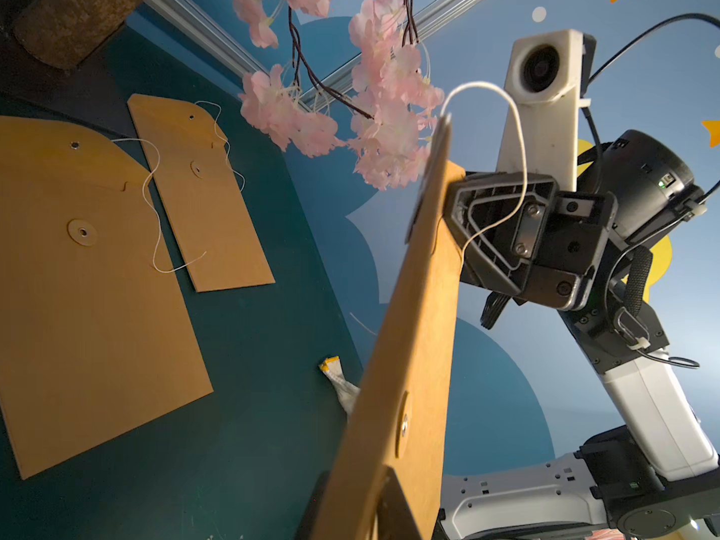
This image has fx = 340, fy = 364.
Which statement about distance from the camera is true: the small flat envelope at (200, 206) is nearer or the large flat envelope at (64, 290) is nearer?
The large flat envelope is nearer
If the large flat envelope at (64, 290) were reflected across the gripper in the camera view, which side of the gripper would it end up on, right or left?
Right
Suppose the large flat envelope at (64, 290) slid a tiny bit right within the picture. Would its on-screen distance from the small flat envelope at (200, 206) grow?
No
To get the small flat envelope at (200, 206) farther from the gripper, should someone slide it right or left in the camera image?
Left
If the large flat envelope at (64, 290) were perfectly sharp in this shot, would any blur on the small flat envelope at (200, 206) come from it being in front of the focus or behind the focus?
Behind the focus
